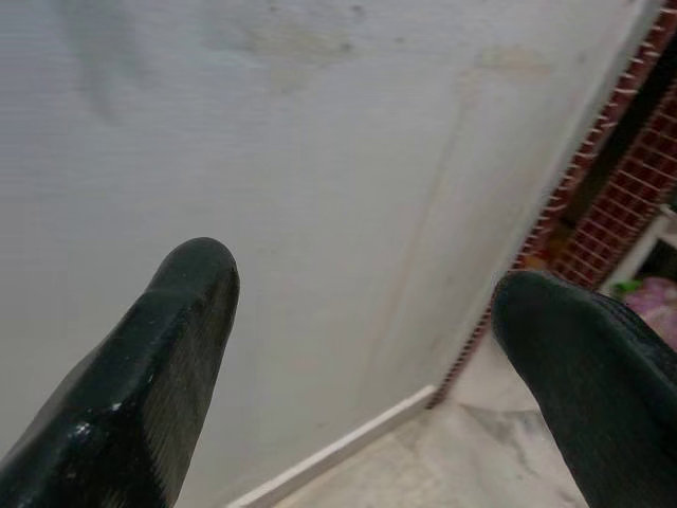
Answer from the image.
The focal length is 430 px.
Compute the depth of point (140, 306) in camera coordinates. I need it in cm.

From the lens, point (140, 306) is about 7.1 centimetres away.

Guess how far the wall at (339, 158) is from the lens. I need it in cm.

The range from the camera to the wall at (339, 158) is 38.3 centimetres.

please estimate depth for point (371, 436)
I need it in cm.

Point (371, 436) appears at a camera distance of 91.6 centimetres.

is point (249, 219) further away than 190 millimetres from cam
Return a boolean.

true

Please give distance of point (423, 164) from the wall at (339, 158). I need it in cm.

In the real scene, point (423, 164) and the wall at (339, 158) are separated by 12.4 centimetres, point to point.

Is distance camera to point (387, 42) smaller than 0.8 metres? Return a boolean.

true

